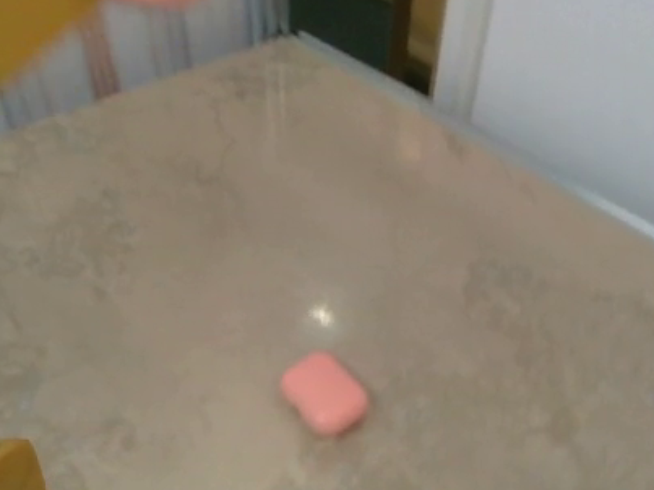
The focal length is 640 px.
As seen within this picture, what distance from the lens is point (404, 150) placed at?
67.8cm

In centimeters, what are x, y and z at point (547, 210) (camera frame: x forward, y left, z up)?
(60.7, -21.3, 3.4)

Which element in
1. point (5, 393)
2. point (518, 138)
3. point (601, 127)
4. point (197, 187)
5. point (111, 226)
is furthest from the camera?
point (518, 138)

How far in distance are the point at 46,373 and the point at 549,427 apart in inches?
14.02

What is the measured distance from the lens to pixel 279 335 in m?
0.492

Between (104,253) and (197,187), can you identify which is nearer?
(104,253)

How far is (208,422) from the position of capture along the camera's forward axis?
17.16 inches

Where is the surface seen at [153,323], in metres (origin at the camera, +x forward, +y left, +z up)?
(0.499, 0.133, -0.061)

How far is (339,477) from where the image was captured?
0.407 meters

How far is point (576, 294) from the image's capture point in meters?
0.526

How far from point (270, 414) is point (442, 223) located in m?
0.250

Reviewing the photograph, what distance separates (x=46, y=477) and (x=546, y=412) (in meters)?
0.333

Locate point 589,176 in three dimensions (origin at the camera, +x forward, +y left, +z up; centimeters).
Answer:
(71.6, -30.1, 7.9)

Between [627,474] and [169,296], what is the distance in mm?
358

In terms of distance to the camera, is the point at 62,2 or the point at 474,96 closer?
the point at 62,2

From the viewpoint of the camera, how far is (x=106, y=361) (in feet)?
1.551

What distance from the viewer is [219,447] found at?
423 mm

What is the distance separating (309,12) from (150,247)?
2616mm

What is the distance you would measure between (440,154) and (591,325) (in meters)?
0.250

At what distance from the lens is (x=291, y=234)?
0.576 meters

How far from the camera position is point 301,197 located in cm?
61.6

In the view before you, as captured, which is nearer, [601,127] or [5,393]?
[5,393]

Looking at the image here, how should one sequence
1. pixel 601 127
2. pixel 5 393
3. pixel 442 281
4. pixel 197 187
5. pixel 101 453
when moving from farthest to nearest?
pixel 601 127
pixel 197 187
pixel 442 281
pixel 5 393
pixel 101 453
